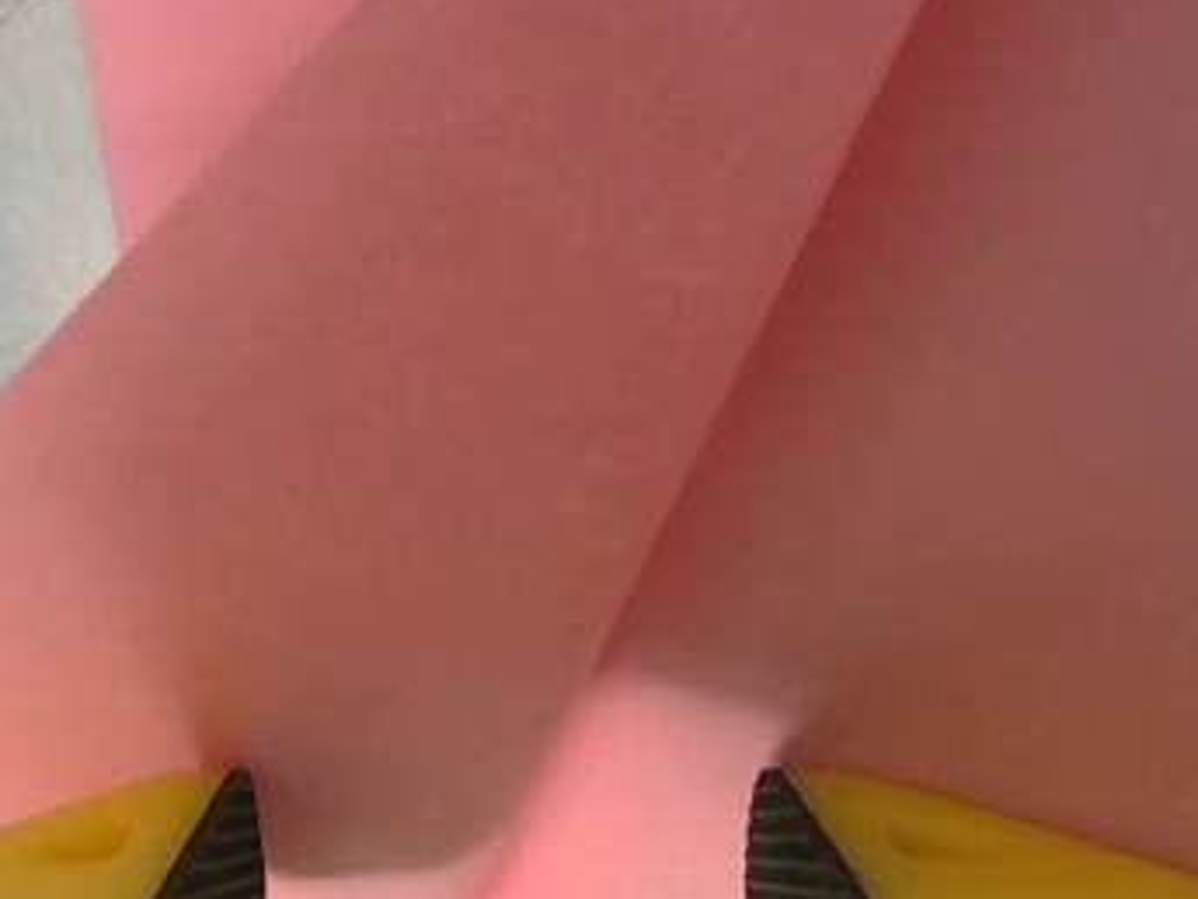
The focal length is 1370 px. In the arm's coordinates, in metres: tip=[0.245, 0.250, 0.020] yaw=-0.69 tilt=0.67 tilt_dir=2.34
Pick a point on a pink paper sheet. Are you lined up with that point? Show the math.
Pink paper sheet: at (1178, 353)
Spot straight below the gripper: (558, 789)
Offset right in the image ≈ 0.034 m
Offset up in the image ≈ 0.041 m
Image right, in the arm's axes = (cos(yaw), sin(yaw)) = (cos(-0.69), sin(-0.69)) = (0.771, -0.637)
Image up, in the arm's axes = (-sin(yaw), cos(yaw)) = (0.637, 0.771)
Move = offset right × image right + offset up × image up = 0.034 × (0.771, -0.637) + 0.041 × (0.637, 0.771) = (0.052, 0.010) m
Target = tip + move = (0.245, 0.250) + (0.052, 0.010) = (0.297, 0.260) m
Length of the move = √(0.052² + 0.010²) = 0.053 m
Lined up (within 0.02 m)? 0.053 ≥ 0.02, so no
